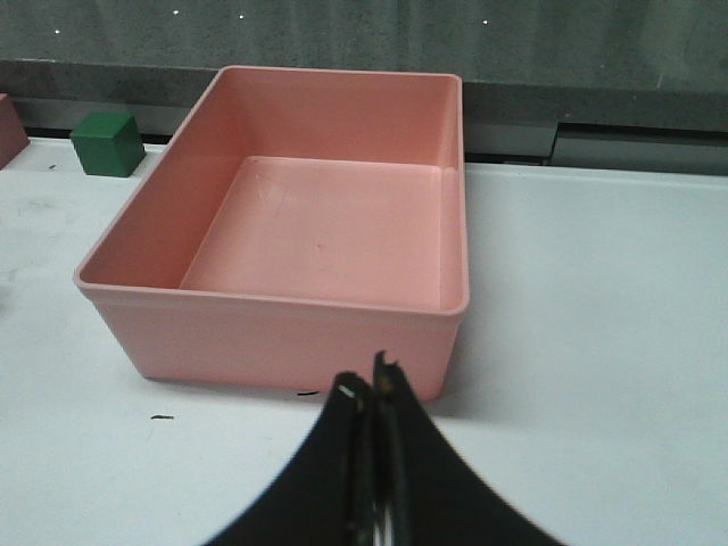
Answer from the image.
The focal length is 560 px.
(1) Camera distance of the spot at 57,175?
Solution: 23.9 in.
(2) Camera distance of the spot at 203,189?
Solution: 20.3 in.
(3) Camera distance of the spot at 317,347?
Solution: 14.0 in.
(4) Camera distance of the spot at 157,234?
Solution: 17.1 in.
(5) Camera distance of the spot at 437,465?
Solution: 3.1 in.
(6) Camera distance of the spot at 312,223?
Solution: 21.1 in.
